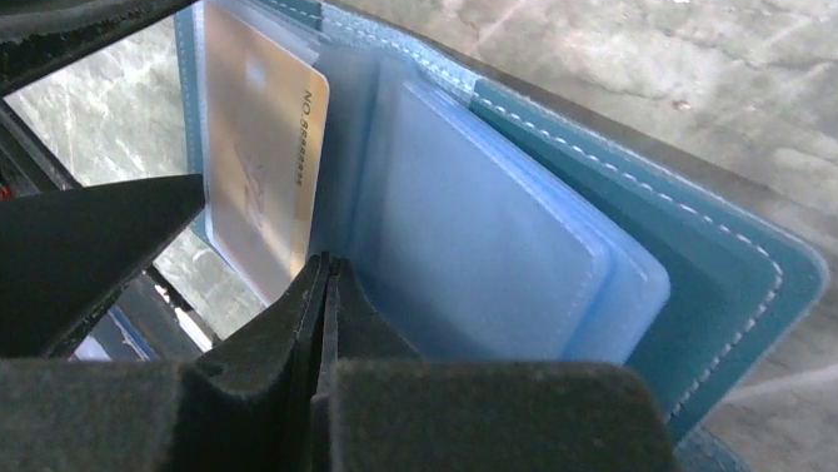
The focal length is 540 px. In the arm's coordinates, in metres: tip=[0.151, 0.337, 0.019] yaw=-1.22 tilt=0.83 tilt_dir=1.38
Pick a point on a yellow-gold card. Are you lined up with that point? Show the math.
Yellow-gold card: at (264, 88)
Where the gripper would land if it went straight down: (351, 254)
Error right in the picture ≈ -0.016 m
Error up in the picture ≈ 0.049 m
Picture right, in the arm's axes = (cos(yaw), sin(yaw)) = (cos(-1.22), sin(-1.22)) = (0.344, -0.939)
Picture up, in the arm's axes = (-sin(yaw), cos(yaw)) = (0.939, 0.344)
Move = error right * picture right + error up * picture up = -0.016 * (0.344, -0.939) + 0.049 * (0.939, 0.344) = (0.041, 0.032) m
Goal = tip + move = (0.151, 0.337) + (0.041, 0.032) = (0.192, 0.369) m
Length of the move = sqrt(0.041^2 + 0.032^2) = 0.052 m
Lined up (within 0.02 m)? 0.052 >= 0.02, so no
